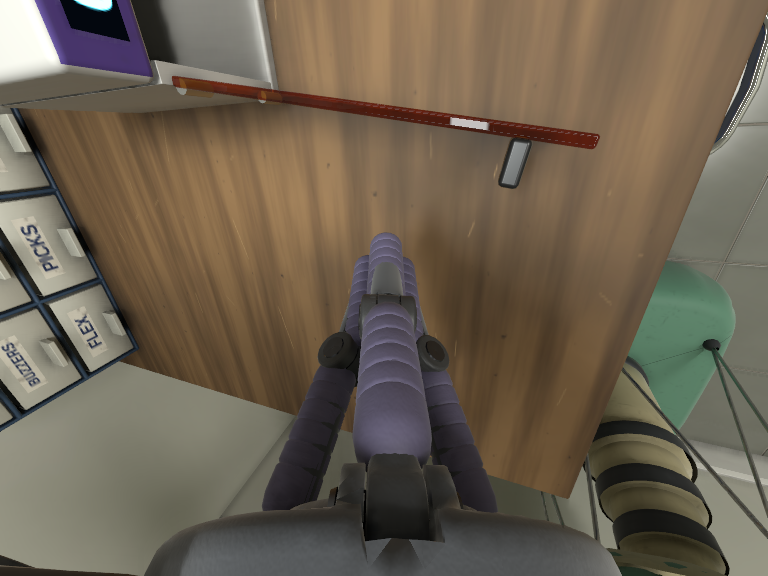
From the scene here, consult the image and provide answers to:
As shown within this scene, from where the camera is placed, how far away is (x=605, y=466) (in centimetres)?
54.5

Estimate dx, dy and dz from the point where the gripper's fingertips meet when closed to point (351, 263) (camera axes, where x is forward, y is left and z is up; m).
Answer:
(0.092, 0.024, 0.012)

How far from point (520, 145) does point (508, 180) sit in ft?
0.041

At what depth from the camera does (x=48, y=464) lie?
48.2cm

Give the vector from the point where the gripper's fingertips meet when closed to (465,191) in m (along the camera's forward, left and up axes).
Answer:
(0.043, -0.046, 0.049)

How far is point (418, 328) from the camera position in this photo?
0.108 metres

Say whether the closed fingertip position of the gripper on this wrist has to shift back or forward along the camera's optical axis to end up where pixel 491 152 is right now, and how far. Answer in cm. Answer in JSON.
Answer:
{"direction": "forward", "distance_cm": 3.0}

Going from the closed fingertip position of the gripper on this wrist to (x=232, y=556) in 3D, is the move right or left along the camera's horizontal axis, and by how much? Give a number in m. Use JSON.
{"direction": "left", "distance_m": 0.018}

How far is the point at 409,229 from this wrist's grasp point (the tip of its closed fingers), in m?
0.074

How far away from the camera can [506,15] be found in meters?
0.136

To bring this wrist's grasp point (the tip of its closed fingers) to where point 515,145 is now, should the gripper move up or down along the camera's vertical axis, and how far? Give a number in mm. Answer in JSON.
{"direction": "up", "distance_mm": 46}

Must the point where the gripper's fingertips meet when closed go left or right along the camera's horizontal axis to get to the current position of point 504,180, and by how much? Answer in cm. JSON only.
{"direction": "right", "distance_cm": 4.6}

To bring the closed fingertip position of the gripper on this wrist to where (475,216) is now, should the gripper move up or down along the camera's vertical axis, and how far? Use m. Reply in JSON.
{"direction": "up", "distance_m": 0.036}

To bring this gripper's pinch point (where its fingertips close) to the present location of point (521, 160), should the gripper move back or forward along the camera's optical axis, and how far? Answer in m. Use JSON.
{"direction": "back", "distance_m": 0.019}

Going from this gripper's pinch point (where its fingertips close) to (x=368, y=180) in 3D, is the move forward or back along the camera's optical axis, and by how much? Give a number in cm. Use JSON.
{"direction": "forward", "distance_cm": 6.0}

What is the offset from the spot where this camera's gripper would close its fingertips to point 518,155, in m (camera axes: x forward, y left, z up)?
(-0.019, -0.049, 0.042)

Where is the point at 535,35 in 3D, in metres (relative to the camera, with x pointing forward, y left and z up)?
(0.135, -0.068, 0.113)

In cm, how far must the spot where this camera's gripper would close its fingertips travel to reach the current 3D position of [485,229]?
8.2
